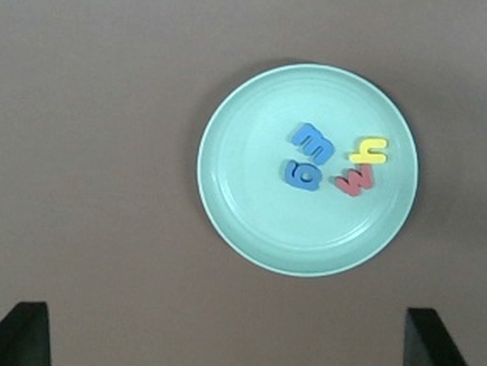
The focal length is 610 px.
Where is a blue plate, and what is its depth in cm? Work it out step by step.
Position in the image: (277, 203)
Edges: (231, 93), (383, 245)
Span in the image = sqrt((383 - 231)^2 + (245 - 93)^2) = 215 px
Actual span: about 19.8 cm
Depth = focal length * actual span / span in the image = 610 * 19.8 / 215 = 56.2 cm
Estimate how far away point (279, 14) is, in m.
0.549
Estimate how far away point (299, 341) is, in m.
0.605
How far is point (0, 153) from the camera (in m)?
0.583
